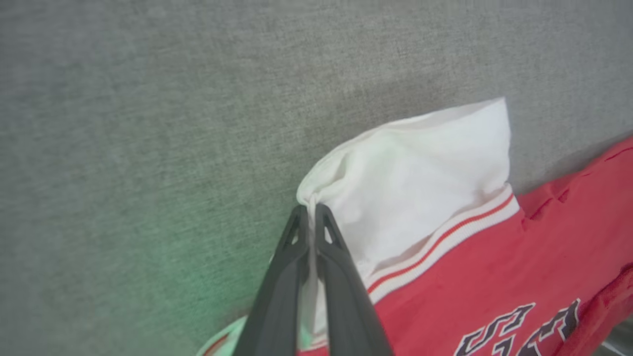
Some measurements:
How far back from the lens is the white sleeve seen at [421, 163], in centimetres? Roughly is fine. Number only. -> 11
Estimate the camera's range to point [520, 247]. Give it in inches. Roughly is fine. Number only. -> 5
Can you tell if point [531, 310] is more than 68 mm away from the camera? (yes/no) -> yes
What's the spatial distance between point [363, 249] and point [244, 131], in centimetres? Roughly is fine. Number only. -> 7
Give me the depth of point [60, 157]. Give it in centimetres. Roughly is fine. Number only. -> 9
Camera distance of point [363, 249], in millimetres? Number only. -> 110
